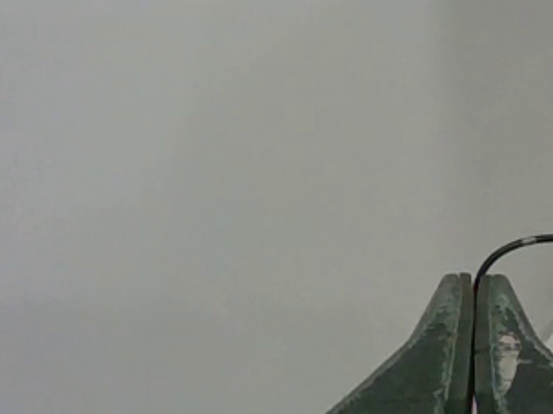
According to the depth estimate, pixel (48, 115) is 656 millimeters from the camera.
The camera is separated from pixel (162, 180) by 696 millimeters.
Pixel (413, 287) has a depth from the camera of 812 millimeters.
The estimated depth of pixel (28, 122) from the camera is 652 millimeters.
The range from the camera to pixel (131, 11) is 667 millimeters.
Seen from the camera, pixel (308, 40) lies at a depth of 727 millimeters.
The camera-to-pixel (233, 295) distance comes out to 736 millimeters.
